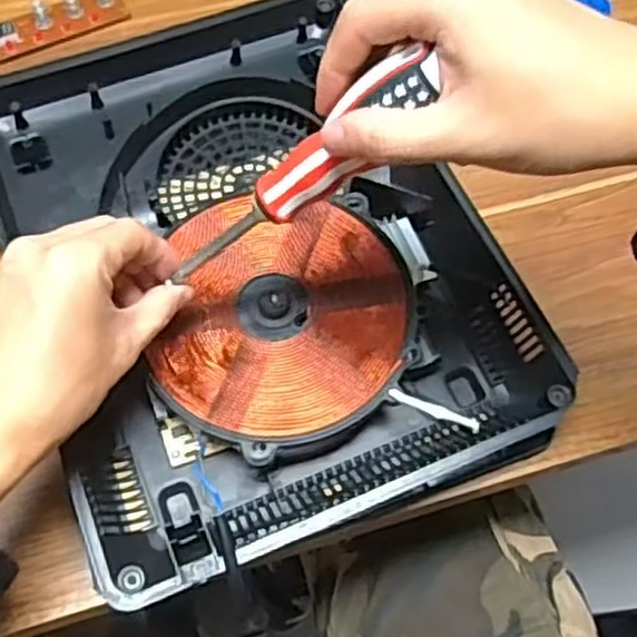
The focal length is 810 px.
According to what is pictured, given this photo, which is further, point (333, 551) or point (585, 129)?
point (333, 551)

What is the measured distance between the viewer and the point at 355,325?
1.504ft

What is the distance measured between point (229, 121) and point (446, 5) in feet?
0.950

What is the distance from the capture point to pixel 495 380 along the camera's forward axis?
0.488m

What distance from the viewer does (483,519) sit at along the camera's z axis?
0.644 metres

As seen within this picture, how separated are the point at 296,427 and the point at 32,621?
0.177 meters

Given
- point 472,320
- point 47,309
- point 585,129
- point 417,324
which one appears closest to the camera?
point 585,129

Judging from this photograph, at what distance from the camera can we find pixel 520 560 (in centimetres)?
63.6

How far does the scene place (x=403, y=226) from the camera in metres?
0.509

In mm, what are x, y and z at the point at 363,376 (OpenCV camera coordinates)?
(25, 32, 447)

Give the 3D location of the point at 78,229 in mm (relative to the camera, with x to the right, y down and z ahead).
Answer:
(-109, -40, 365)

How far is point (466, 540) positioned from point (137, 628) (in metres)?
0.259

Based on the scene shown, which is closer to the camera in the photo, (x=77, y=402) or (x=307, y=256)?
(x=77, y=402)

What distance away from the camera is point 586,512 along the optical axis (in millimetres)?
1039

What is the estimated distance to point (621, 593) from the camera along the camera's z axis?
106.2cm

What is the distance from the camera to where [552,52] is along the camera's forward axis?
28.5 centimetres

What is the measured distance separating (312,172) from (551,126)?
0.341 feet

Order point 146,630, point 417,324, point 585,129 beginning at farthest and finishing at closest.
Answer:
point 146,630
point 417,324
point 585,129

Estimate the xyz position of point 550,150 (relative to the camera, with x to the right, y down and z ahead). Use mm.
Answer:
(83, -60, 292)

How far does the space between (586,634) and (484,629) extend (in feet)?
0.259

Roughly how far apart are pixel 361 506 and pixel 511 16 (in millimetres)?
245

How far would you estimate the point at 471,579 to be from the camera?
616 millimetres

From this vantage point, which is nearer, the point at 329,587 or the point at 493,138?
the point at 493,138
